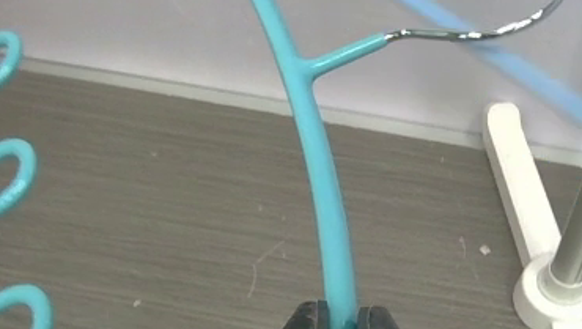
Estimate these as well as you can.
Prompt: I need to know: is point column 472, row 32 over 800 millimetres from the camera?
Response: no

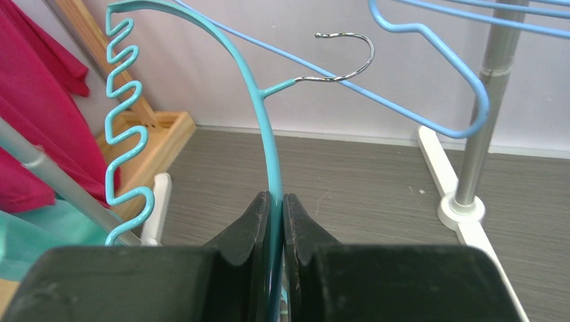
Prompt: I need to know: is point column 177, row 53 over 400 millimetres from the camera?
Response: yes

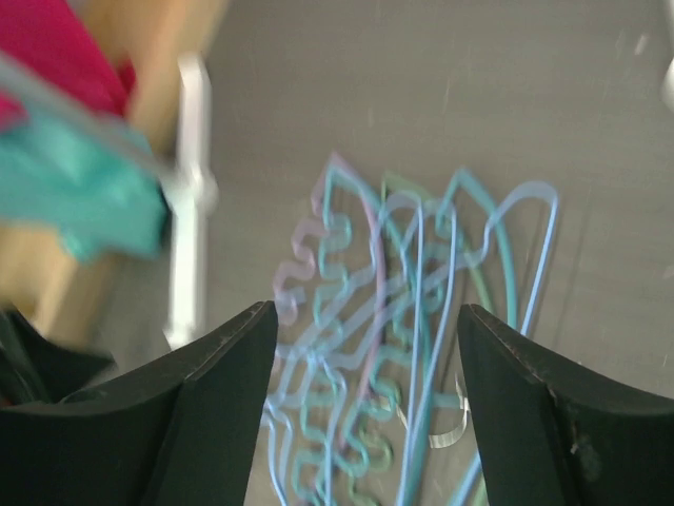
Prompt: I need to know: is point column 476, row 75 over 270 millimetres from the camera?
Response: yes

